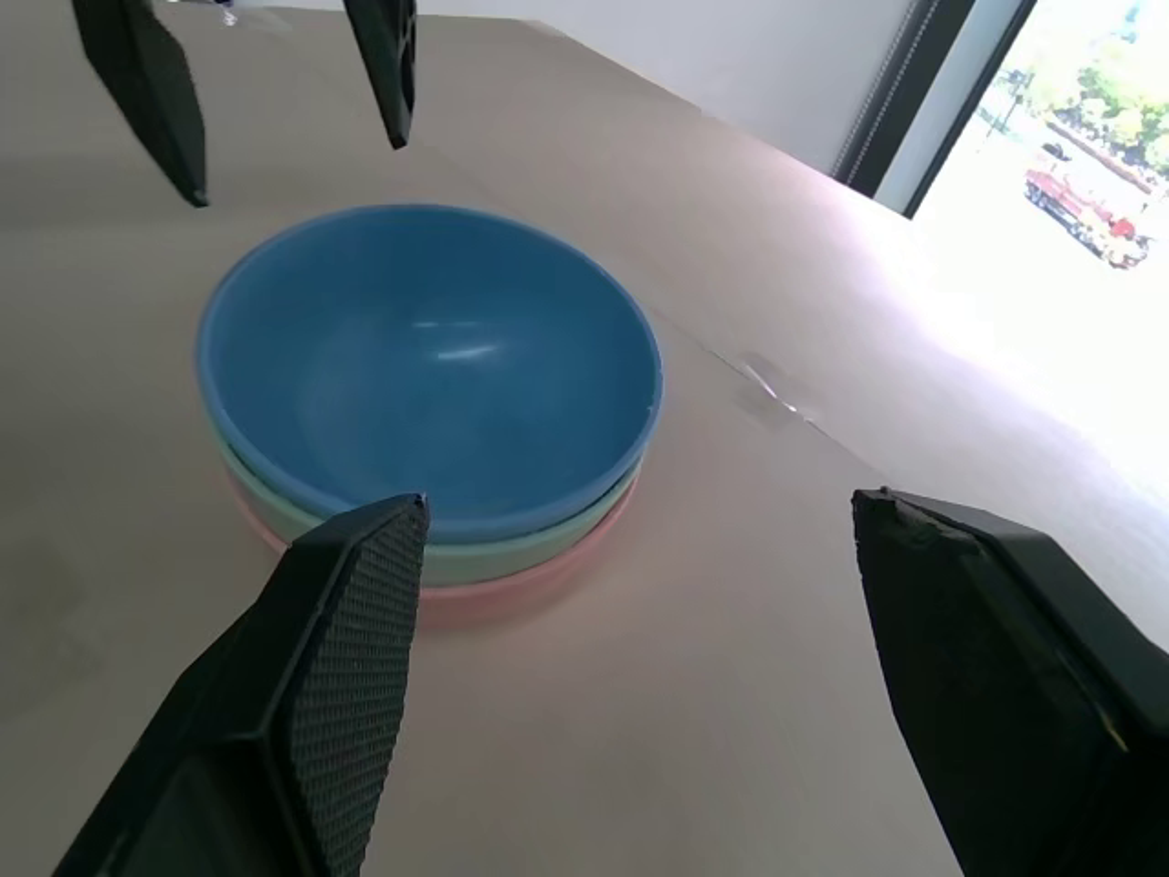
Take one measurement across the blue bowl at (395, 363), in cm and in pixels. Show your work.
Physical size ≈ 13.7 cm
Edge pixels: (203, 321), (656, 421)
Size in pixels = sqrt((656 - 203)^2 + (421 - 321)^2) = 464 px
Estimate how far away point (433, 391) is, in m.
0.284
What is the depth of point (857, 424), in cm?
38.7
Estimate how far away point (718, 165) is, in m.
0.672
